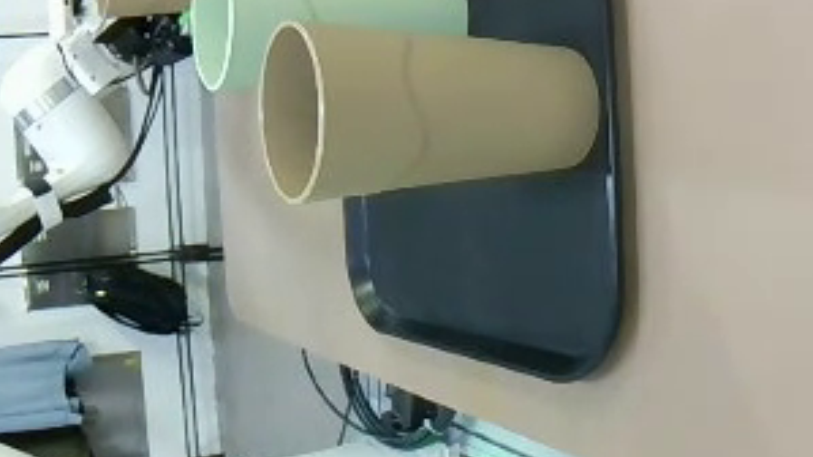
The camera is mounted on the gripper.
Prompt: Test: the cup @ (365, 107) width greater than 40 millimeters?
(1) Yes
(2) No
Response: (1) Yes

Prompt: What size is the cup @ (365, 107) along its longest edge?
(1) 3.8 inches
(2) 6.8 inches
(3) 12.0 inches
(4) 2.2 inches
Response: (2) 6.8 inches

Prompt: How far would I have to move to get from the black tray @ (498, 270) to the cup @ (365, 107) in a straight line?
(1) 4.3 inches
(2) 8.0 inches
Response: (2) 8.0 inches

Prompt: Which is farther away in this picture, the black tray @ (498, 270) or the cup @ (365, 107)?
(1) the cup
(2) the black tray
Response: (2) the black tray

